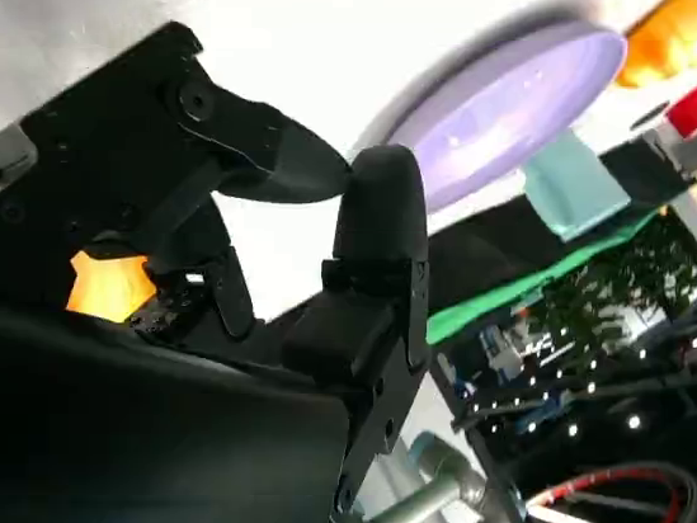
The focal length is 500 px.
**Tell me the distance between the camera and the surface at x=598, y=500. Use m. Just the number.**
4.35

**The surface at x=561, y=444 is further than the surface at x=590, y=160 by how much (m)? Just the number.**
4.25

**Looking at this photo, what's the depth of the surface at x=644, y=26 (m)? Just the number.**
0.35

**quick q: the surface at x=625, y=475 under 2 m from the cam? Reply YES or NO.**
NO.

